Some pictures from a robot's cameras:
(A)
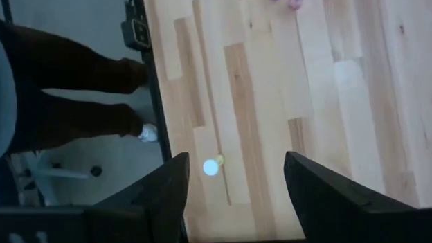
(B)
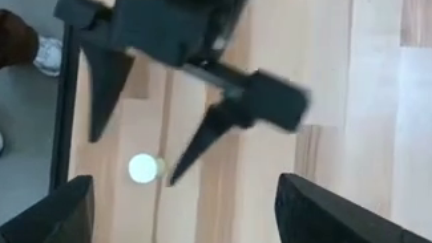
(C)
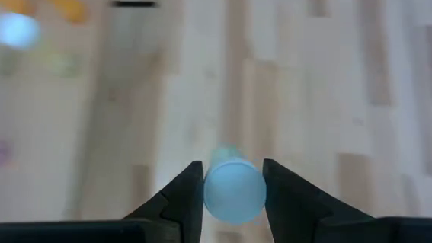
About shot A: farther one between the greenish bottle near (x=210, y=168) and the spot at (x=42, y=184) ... spot at (x=42, y=184)
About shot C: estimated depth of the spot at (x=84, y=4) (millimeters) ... 257
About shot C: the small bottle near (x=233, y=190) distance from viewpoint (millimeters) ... 92
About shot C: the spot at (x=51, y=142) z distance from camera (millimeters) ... 219
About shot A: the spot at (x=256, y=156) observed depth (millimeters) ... 409
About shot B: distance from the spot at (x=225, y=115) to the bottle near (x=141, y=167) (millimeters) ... 132
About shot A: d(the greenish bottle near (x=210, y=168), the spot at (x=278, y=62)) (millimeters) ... 215
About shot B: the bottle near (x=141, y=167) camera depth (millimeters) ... 380
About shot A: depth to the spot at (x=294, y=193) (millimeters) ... 94
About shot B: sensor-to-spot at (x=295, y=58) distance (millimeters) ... 440
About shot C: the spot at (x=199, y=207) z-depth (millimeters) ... 88
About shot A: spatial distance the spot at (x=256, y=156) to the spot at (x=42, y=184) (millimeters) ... 1658
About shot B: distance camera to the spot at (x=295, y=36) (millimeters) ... 441
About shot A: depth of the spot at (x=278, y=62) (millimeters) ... 391
